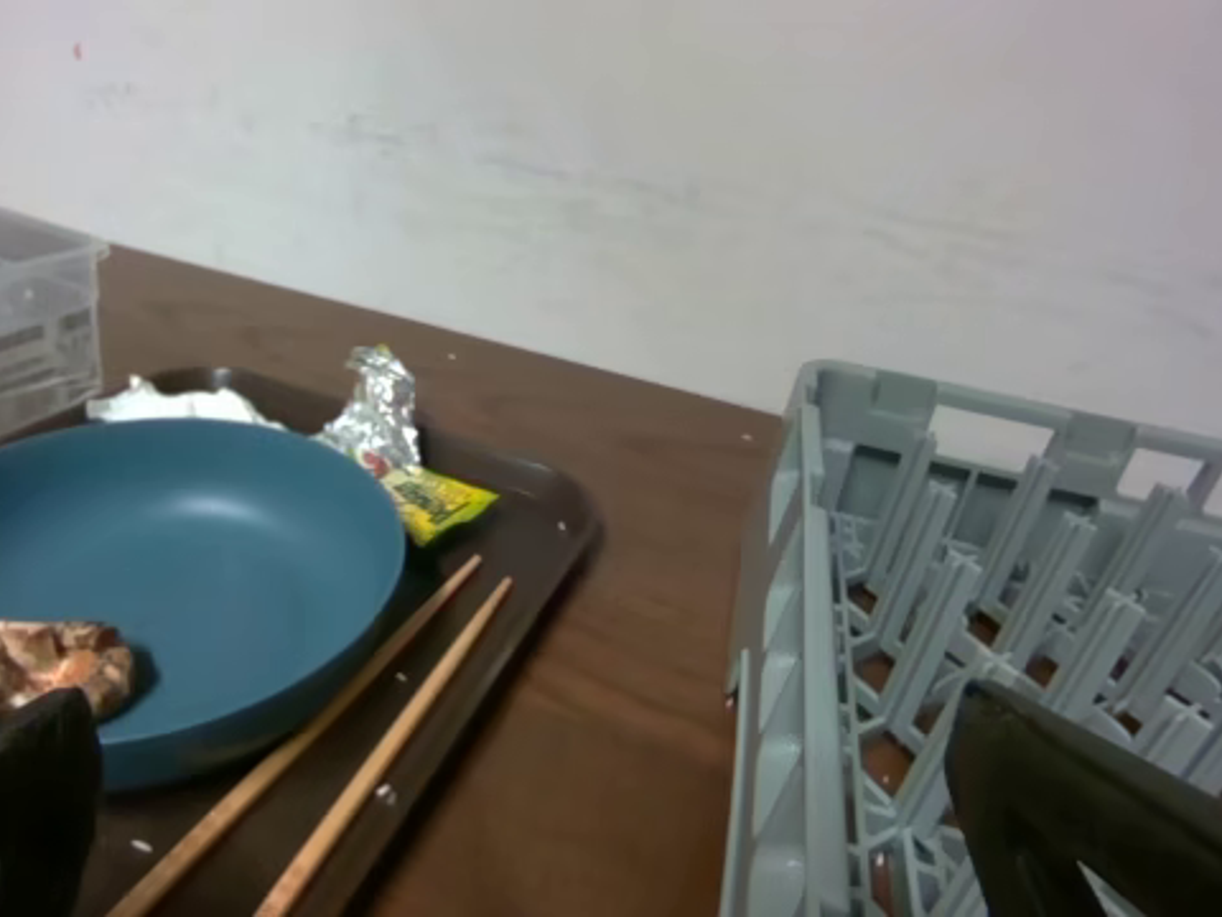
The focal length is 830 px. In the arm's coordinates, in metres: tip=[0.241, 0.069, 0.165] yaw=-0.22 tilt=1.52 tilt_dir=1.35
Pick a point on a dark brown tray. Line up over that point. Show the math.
Dark brown tray: pixel (533, 533)
Going straight down, the gripper lands: below the image
Error right in the image ≈ 0.013 m
Error up in the image ≈ 0.303 m
Image right, in the arm's axes = (cos(yaw), sin(yaw)) = (cos(-0.22), sin(-0.22)) = (0.976, -0.218)
Image up, in the arm's axes = (-sin(yaw), cos(yaw)) = (0.218, 0.976)
Move = error right × image right + error up × image up = 0.013 × (0.976, -0.218) + 0.303 × (0.218, 0.976) = (0.079, 0.293) m
Target = tip + move = (0.241, 0.069) + (0.079, 0.293) = (0.320, 0.362) m
Distance to move = √(0.079² + 0.293²) = 0.303 m
Lined up before the move (within 0.02 m)? 0.303 ≥ 0.02, so no
